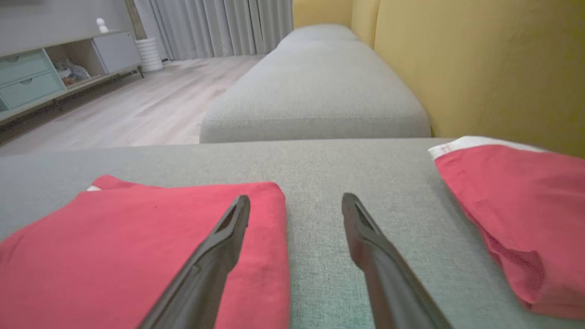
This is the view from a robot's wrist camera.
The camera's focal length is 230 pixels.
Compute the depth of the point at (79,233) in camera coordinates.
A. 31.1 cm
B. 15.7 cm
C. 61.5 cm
B

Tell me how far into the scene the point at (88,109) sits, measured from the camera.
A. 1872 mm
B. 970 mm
A

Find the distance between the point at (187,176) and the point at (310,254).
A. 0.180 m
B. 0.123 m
A

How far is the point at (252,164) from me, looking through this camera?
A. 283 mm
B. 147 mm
A

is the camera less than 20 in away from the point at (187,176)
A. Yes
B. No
A

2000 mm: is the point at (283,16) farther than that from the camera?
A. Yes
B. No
A

